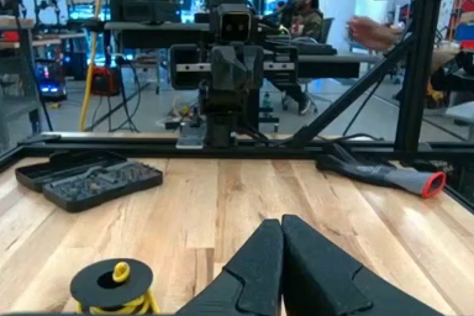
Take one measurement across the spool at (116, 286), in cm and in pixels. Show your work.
Physical size ≈ 6.5 cm
Edges: (70, 286), (149, 286)
Size in pixels = 149 - 70 = 79 px
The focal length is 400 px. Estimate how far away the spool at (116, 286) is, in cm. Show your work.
Depth = focal length * physical size / size in pixels = 400 * 6.5 / 79 = 32.9 cm
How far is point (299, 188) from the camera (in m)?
0.643
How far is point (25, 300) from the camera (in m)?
0.364
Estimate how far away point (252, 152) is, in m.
0.772
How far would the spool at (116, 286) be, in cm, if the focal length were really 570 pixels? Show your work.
Depth = focal length * physical size / size in pixels = 570 * 6.5 / 79 = 46.9 cm
